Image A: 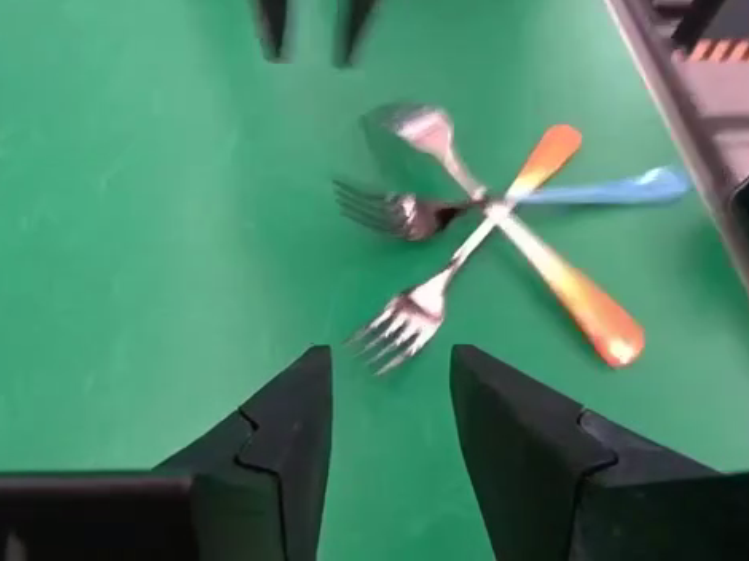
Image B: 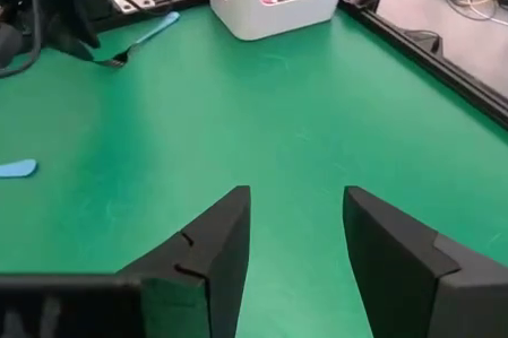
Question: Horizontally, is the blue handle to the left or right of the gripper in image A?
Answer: right

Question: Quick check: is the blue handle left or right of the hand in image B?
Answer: left

